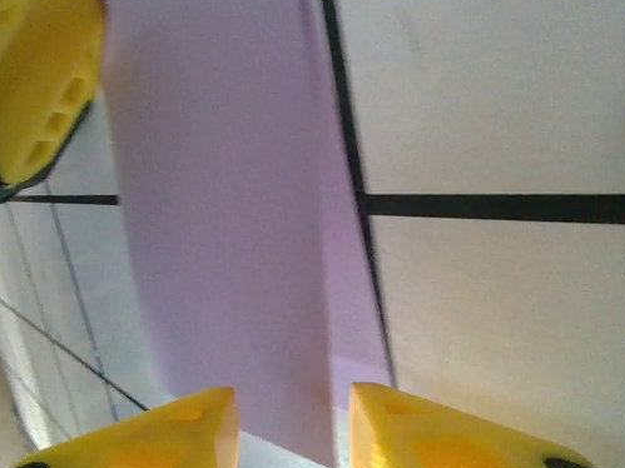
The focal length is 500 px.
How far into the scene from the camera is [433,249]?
0.086 m

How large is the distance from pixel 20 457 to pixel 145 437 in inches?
30.13

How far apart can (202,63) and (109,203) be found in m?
0.090

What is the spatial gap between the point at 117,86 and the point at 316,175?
0.087 metres

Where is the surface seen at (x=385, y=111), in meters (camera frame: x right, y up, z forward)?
(0.012, 0.021, 0.084)

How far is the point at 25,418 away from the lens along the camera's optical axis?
0.566m

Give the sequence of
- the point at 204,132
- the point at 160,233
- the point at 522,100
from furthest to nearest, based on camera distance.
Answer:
the point at 160,233 → the point at 204,132 → the point at 522,100

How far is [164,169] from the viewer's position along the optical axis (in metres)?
0.144

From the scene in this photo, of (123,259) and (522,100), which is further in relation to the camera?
(123,259)

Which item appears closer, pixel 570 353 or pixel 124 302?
pixel 570 353

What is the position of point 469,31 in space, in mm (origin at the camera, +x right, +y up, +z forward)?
(22, 28, 70)

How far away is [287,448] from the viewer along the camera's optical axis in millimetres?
141

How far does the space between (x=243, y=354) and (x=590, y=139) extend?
10.7 cm

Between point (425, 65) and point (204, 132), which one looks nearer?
point (425, 65)

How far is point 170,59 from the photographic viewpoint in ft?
0.409

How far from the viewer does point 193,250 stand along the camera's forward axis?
0.146 meters

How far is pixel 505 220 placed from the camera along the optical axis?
0.075 m

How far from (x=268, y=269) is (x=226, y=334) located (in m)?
0.037

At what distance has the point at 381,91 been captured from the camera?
0.083 metres

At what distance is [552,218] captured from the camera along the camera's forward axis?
0.231ft

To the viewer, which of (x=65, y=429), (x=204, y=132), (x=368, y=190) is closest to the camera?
(x=368, y=190)

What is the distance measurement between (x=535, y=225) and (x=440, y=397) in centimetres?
4.0

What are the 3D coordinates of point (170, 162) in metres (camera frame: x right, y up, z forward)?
(-0.041, 0.021, 0.140)
